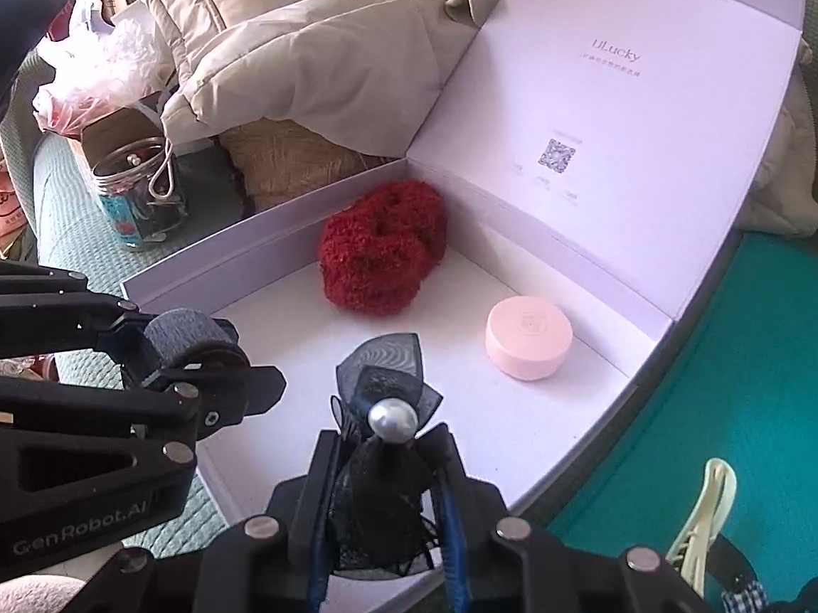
Do you think the dark grey cylinder located at (191, 335) or the pink round case located at (529, 338) is closer to the camera?
[A] the dark grey cylinder
[B] the pink round case
-> A
Do you think the red fluffy scrunchie located at (383, 246) or the pearl located at (387, 406) is closer to the camera?
[A] the red fluffy scrunchie
[B] the pearl
-> B
For the log: distance between the pearl located at (387, 406) and the pink round case located at (529, 338)?
[A] 3 in
[B] 1 in
[C] 2 in
[D] 6 in
-> D
